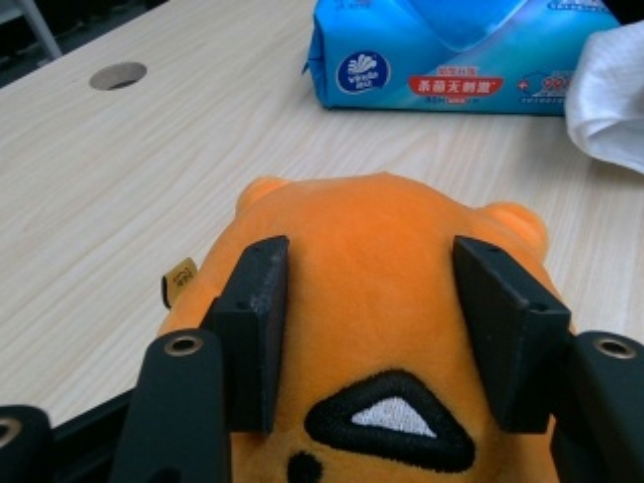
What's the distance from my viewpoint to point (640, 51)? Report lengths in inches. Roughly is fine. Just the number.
8
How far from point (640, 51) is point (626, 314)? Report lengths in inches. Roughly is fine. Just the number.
5
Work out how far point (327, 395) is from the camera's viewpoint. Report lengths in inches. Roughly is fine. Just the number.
3
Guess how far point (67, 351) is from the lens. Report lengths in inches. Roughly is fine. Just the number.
8
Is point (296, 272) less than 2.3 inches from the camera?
no
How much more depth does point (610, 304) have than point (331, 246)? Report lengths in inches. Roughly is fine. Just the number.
4
